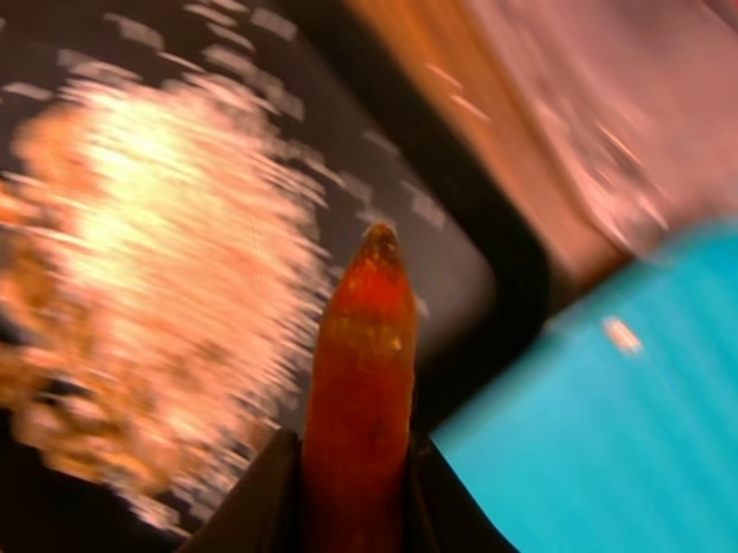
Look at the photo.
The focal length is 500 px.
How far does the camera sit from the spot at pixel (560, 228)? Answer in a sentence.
It's 0.190 m away.
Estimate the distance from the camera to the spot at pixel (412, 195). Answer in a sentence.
It's about 0.181 m away.
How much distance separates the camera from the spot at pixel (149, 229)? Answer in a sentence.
Its depth is about 0.172 m.
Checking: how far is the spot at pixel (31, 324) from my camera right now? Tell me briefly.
Maybe 0.172 m.
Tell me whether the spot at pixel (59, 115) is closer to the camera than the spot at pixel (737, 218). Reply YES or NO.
YES
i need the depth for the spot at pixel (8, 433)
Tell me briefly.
0.175 m or so.
